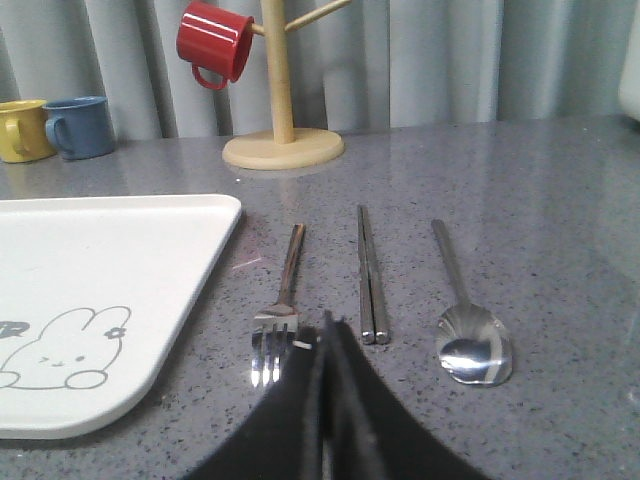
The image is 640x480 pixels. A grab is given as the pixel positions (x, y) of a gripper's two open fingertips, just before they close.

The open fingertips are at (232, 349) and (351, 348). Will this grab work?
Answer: No

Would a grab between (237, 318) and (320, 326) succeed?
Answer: Yes

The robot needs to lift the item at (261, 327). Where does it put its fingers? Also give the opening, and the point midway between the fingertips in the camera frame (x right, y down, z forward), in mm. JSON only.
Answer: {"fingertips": [[238, 321], [319, 323]], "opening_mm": 47, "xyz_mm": [-22, 53, 278]}

